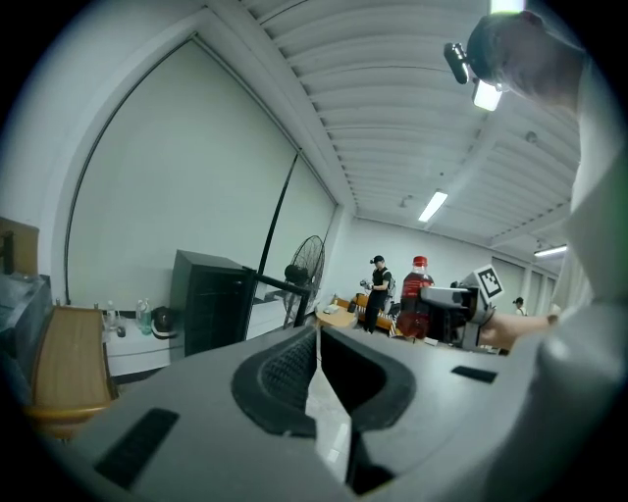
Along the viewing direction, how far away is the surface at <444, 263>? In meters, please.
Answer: The depth is 3.17 m.
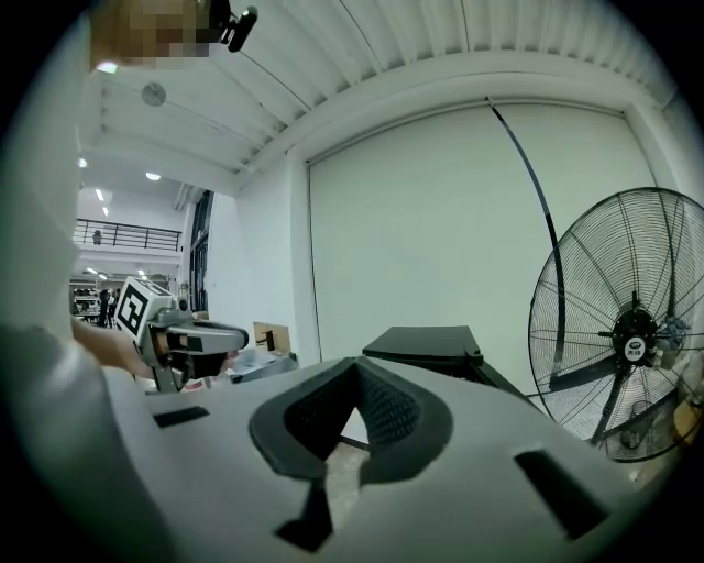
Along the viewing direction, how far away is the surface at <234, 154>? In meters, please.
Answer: The depth is 1.49 m.
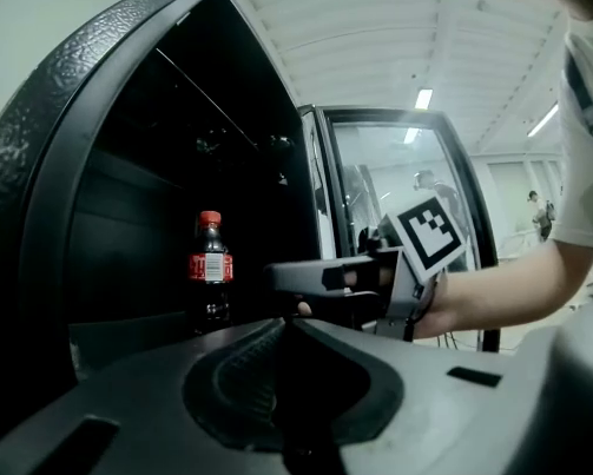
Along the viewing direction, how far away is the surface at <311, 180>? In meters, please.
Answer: The depth is 0.37 m.
